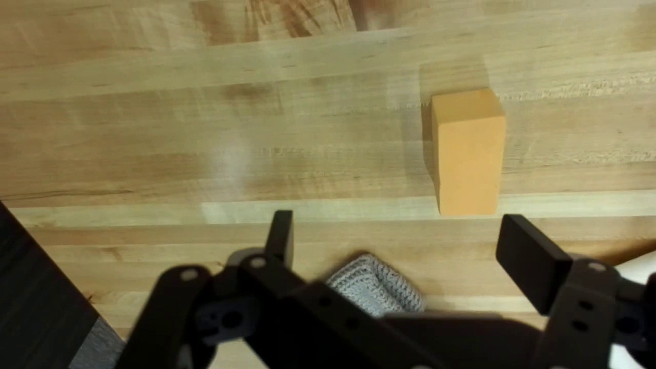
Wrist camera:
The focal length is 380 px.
closer to camera: pixel 315,89 or pixel 321,190? Pixel 315,89.
Say the depth of pixel 495,137. I need it in millimeters. 213 mm.
Between pixel 315,89 and pixel 495,137, how far is it? I need it in millimeters. 114 mm.
Depth estimate for pixel 262,218, please. I need it in millimeters. 325 mm.
Could you estimate how far pixel 326,36 is from the camera? I need it in millimeters. 226 mm.
Roughly how far is pixel 321,190 from pixel 334,146 in the actual scene? I need it in millimeters. 43 mm.
